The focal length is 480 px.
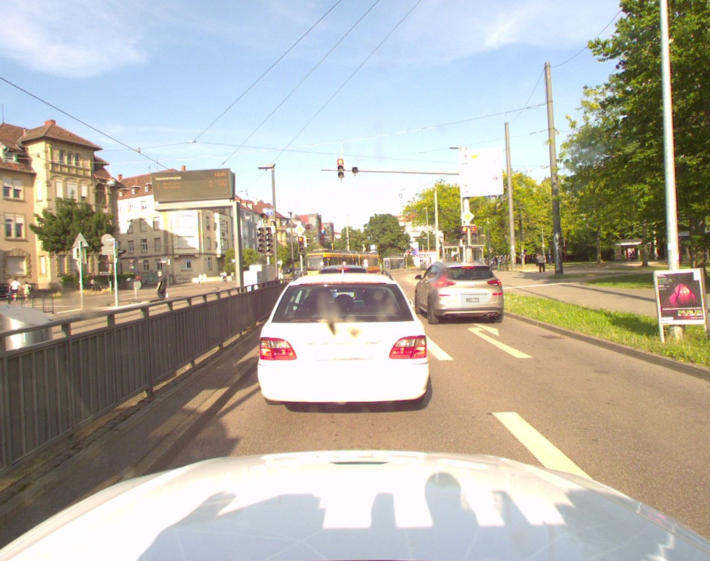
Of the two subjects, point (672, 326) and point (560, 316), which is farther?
point (560, 316)

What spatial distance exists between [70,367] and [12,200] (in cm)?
5383

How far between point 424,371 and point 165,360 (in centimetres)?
304

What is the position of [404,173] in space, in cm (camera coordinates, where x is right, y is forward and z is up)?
(206, 2070, 456)

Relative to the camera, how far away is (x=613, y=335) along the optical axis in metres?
8.95

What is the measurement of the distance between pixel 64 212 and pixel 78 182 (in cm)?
1158

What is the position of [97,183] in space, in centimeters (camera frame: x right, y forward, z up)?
(-2918, 5338, 1078)

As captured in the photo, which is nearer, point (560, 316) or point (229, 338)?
point (229, 338)

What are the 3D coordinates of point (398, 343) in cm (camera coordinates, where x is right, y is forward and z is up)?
(39, 459, -58)

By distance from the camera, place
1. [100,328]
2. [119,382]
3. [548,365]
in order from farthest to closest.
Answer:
[548,365] → [119,382] → [100,328]

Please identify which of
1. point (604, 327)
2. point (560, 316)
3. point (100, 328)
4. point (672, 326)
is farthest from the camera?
point (560, 316)

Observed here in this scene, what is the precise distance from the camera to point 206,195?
9.94 m

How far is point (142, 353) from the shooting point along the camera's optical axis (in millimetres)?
4987

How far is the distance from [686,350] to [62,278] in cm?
5205

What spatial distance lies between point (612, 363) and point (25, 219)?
55240mm

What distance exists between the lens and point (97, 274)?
52860 millimetres

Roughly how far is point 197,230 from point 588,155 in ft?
212

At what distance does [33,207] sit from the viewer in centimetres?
4811

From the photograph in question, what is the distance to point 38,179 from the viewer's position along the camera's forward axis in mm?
47677

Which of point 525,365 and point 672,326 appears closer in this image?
point 525,365

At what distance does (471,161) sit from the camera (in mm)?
20374

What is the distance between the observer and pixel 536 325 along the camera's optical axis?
11975mm

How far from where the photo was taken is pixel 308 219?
80.2ft
